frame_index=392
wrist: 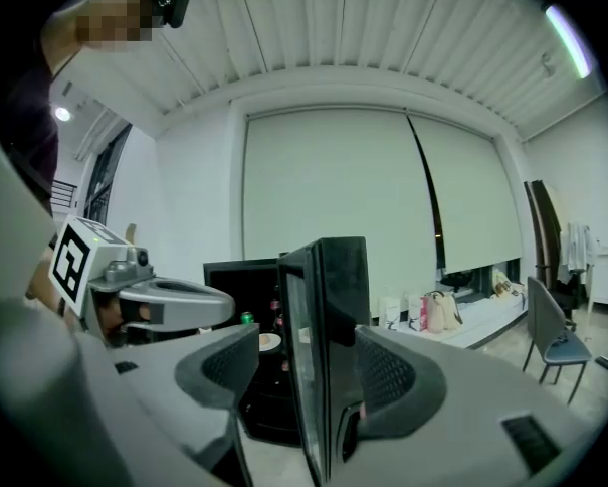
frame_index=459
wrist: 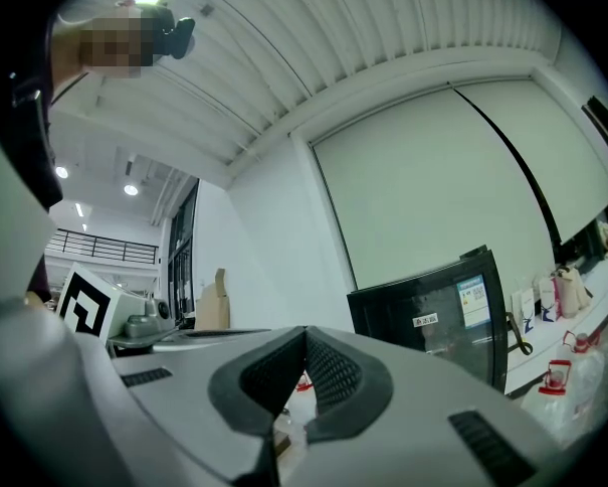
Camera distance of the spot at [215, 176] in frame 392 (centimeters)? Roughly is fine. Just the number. 113
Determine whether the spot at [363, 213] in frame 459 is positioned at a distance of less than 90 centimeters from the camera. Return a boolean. false
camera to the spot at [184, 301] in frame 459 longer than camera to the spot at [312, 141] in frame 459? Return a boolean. true
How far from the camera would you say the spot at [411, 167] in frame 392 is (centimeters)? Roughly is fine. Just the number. 122
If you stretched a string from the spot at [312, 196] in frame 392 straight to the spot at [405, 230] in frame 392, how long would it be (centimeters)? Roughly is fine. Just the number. 87
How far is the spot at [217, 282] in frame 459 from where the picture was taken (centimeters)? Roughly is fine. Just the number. 156
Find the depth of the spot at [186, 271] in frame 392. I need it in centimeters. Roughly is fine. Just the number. 108
